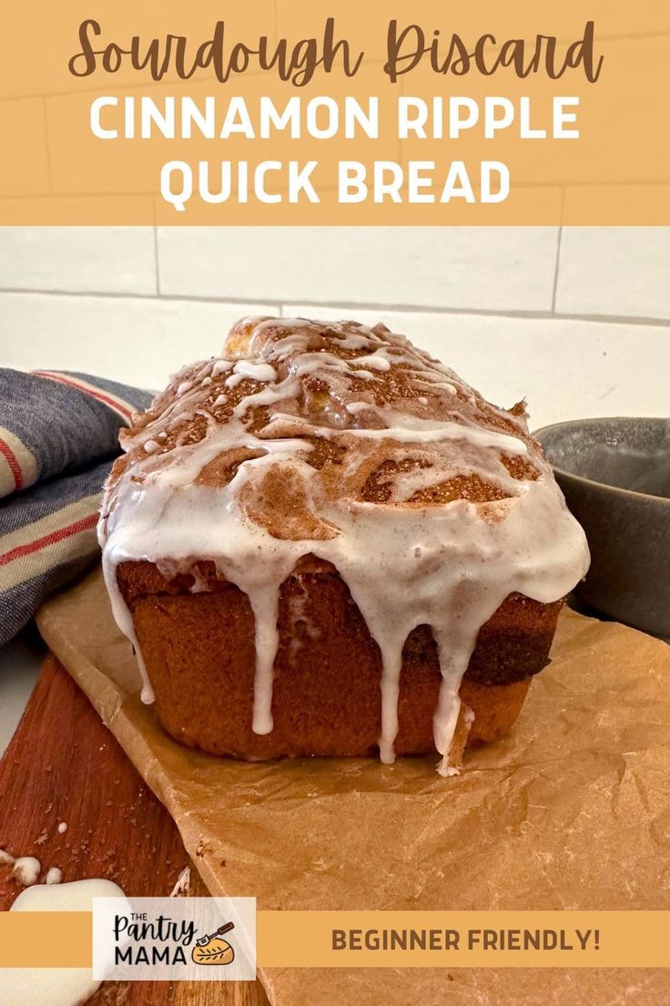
* **the cinnamon ripple bread loaf at 332,548 est. width:** 4.5 inches
